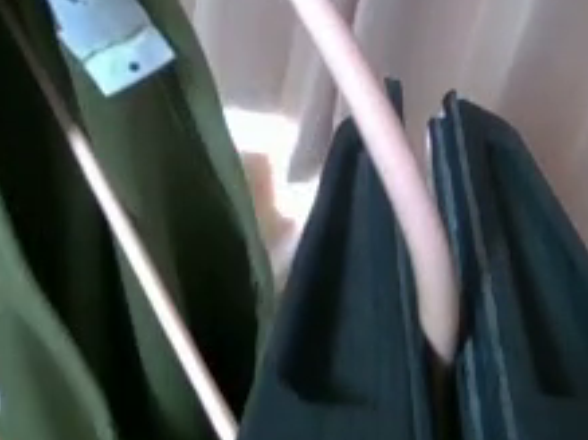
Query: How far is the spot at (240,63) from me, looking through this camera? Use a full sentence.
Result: The camera sees the spot at (240,63) at a depth of 1.194 metres.
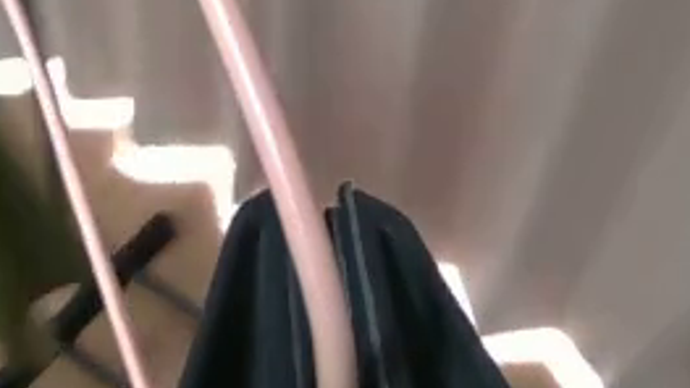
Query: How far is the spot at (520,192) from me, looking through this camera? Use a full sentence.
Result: The camera sees the spot at (520,192) at a depth of 1.084 metres.
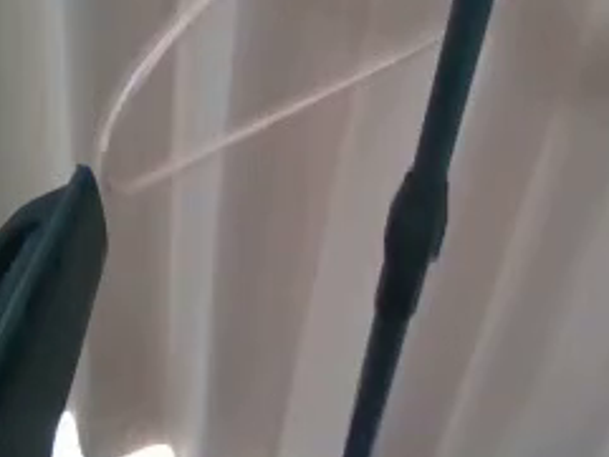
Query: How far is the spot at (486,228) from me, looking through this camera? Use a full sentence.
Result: The camera sees the spot at (486,228) at a depth of 0.855 metres.
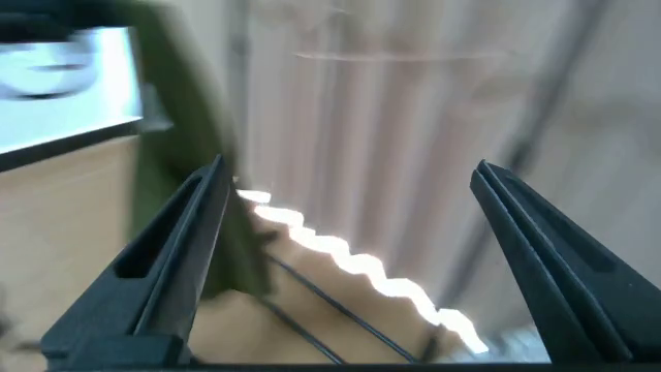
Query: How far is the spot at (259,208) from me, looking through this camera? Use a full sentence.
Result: The camera sees the spot at (259,208) at a depth of 1.516 metres.
